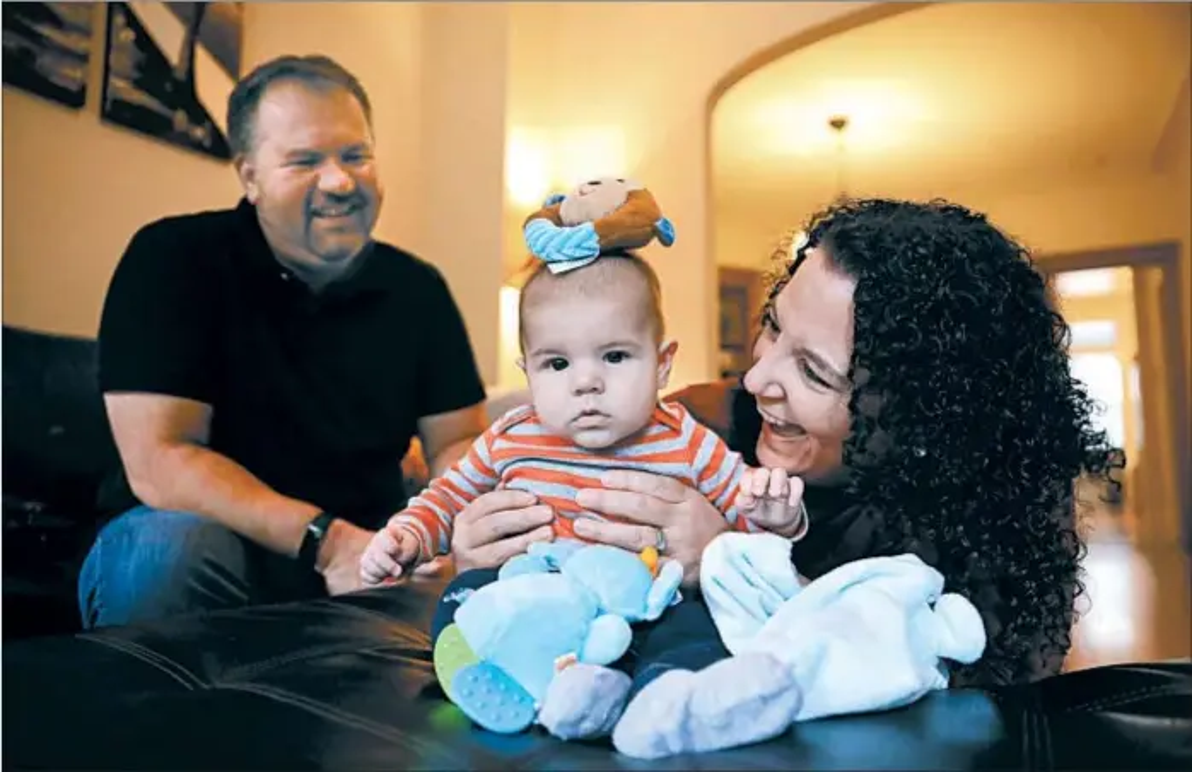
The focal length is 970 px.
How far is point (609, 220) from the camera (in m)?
0.750
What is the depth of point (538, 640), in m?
0.645
